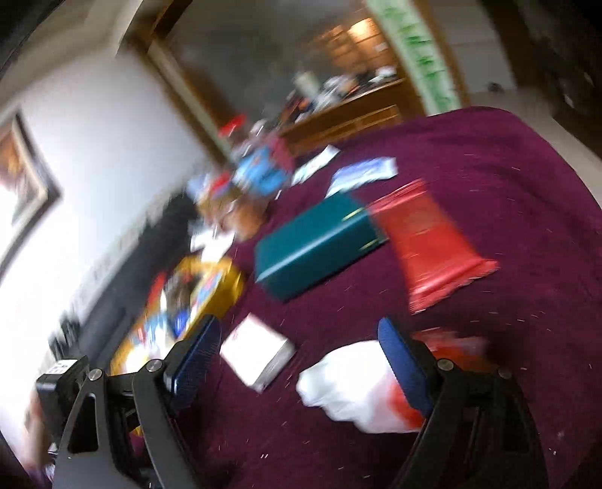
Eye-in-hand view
Comparing how far pixel (197, 340) and pixel (139, 213) are from the camera, the farther is pixel (139, 213).
Comparing how far pixel (296, 178) and pixel (273, 414) are from the camera, the farther is pixel (296, 178).
Comparing how far pixel (388, 320) and pixel (113, 235) are from the camera, the farther is pixel (113, 235).
Pixel (275, 154) has a depth from the camera of 564mm.
Pixel (296, 178) and pixel (388, 320) sit about 550mm from each other.
The vector from pixel (113, 235) to pixel (139, 213) has a length of 264mm.
Measured in 3D, the distance from pixel (197, 340) to pixel (275, 154) is 562mm.
